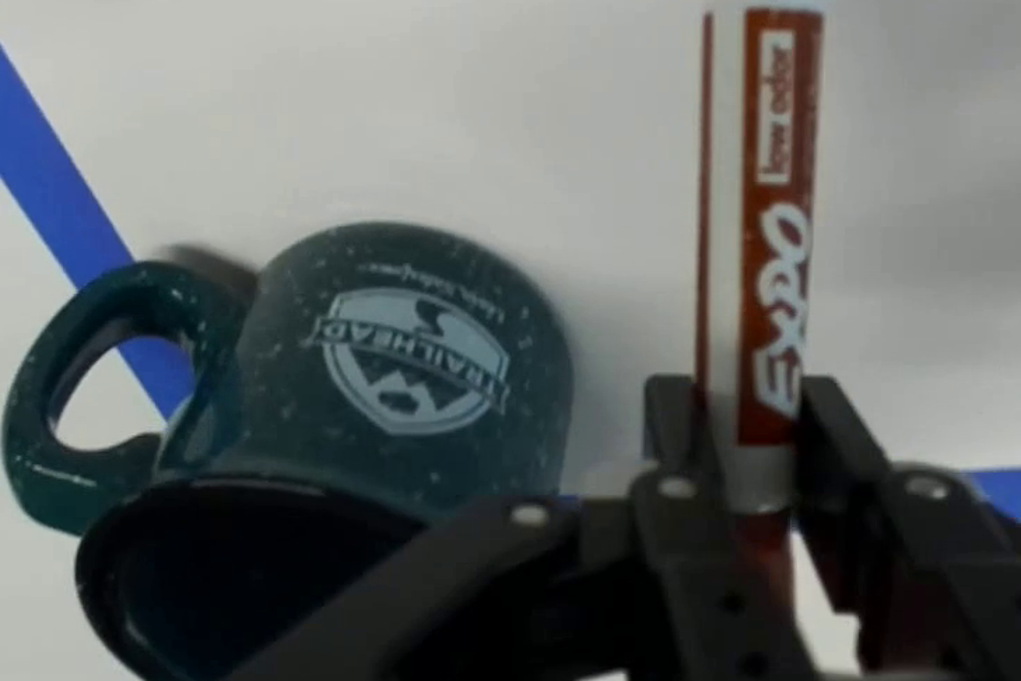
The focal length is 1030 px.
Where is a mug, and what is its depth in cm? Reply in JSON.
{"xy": [374, 413], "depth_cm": 21.1}
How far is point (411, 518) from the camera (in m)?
0.20
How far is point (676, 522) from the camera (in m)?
0.12
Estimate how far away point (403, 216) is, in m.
0.27
